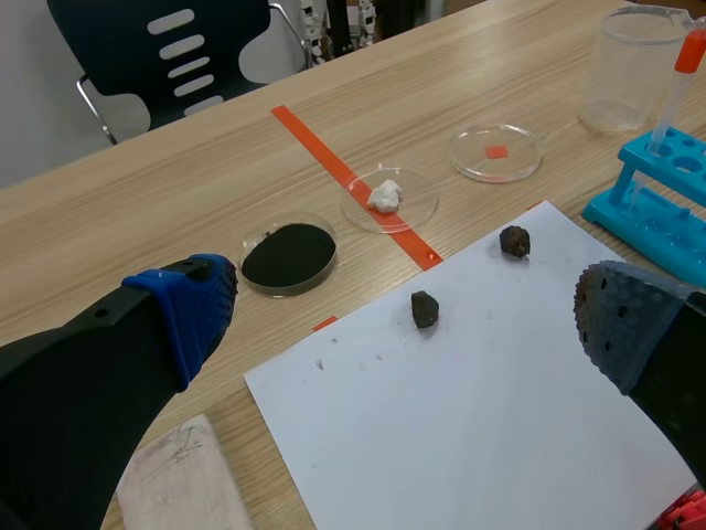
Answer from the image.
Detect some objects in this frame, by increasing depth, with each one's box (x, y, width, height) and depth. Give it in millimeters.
- white paper sheet: [246, 203, 448, 327]; 287 mm
- dark brown rock: [411, 290, 28, 39]; 313 mm
- blue test tube rack: [582, 128, 124, 159]; 339 mm
- dark brown rock: [500, 226, 31, 32]; 344 mm
- black powder: [242, 224, 93, 63]; 378 mm
- orange tape strip: [271, 106, 171, 165]; 378 mm
- petri dish: [238, 212, 98, 85]; 379 mm
- clear plastic beaker: [578, 6, 115, 126]; 392 mm
- petri dish: [341, 165, 98, 68]; 410 mm
- petri dish: [449, 125, 94, 58]; 440 mm
- red plastic object: [485, 145, 24, 14]; 444 mm
- black chair: [47, 0, 263, 145]; 1009 mm

